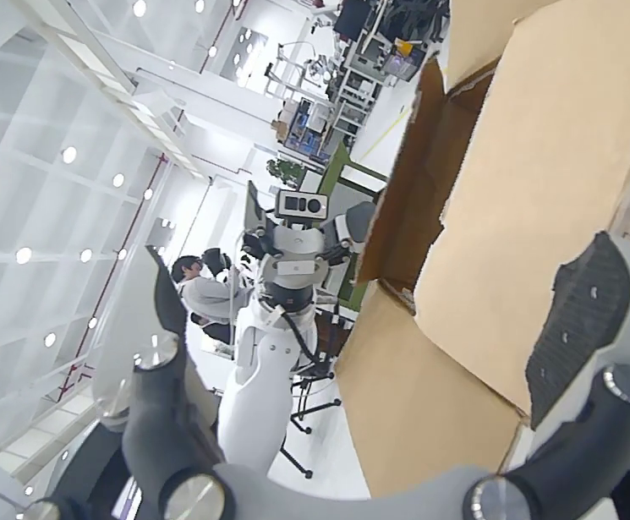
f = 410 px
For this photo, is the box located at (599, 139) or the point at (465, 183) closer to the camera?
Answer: the box located at (599, 139)
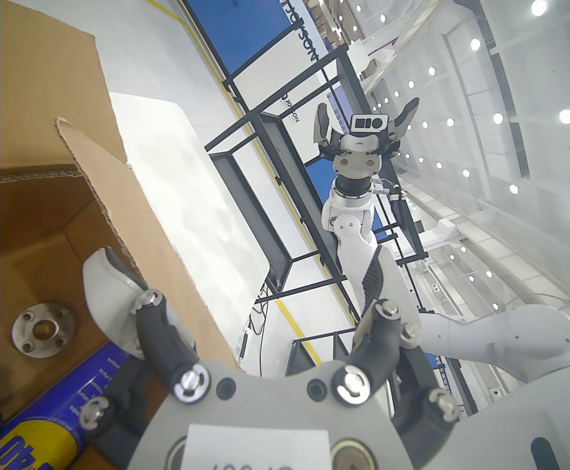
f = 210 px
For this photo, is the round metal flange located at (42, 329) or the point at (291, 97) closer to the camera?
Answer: the round metal flange located at (42, 329)
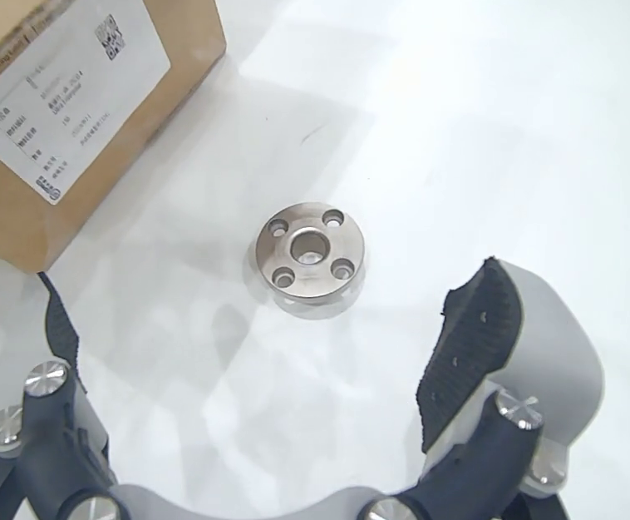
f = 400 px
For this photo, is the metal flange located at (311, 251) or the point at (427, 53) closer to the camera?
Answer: the metal flange located at (311, 251)
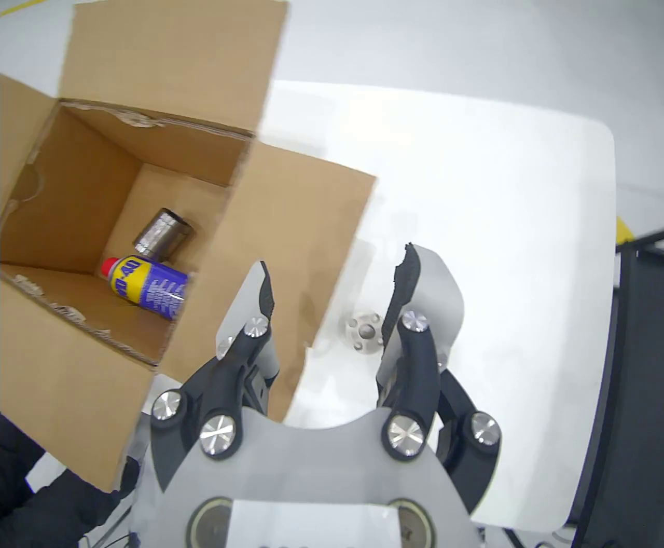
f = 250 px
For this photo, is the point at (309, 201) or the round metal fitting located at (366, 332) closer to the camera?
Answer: the point at (309, 201)
